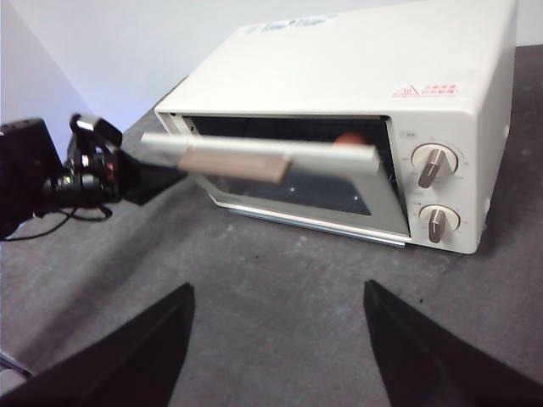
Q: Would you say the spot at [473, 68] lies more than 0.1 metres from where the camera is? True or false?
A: true
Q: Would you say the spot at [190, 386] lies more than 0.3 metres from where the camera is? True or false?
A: true
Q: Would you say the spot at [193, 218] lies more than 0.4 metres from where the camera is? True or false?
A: true
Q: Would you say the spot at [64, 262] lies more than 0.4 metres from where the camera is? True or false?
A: true
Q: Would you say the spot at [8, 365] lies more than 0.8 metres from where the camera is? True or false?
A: false
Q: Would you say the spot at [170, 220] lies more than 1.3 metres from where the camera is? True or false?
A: false
